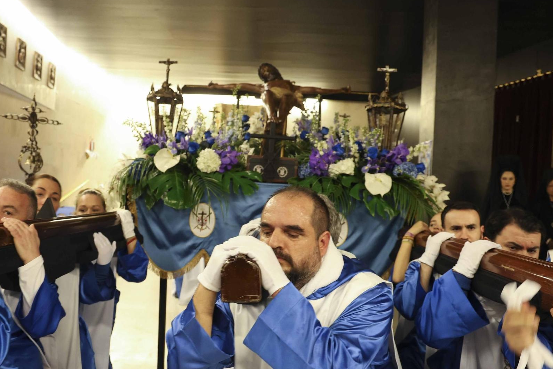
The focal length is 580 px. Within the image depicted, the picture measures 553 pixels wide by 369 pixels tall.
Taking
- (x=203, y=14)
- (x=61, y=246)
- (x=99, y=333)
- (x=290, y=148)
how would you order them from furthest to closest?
(x=203, y=14), (x=290, y=148), (x=99, y=333), (x=61, y=246)

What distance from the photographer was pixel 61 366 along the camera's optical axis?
107 inches

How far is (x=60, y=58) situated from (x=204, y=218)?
849cm

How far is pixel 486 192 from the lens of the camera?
5944 mm

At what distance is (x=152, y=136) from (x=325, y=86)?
9355 millimetres

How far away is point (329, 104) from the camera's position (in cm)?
1550

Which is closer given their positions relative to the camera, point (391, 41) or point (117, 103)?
point (391, 41)

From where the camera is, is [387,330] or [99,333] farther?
[99,333]

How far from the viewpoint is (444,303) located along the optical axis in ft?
7.25

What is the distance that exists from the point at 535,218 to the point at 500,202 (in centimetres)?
341

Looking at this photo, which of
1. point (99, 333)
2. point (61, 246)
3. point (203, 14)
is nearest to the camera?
point (61, 246)

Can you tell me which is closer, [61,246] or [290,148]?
[61,246]

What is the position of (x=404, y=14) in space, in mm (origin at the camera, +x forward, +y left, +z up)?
(7997, -1713, 2281)

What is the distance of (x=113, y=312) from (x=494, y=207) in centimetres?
387

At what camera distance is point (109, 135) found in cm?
1551

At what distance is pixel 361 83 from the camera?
41.8 ft

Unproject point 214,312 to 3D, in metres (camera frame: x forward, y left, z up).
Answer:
(1.98, 0.21, -0.44)

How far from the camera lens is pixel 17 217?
2.67 m

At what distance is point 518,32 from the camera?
8717 millimetres

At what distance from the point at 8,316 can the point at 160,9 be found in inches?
270

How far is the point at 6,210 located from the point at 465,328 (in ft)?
6.66

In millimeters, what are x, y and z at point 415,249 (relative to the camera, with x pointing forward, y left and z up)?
(3414, -803, -378)

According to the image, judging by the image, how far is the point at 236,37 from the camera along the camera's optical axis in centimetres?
943
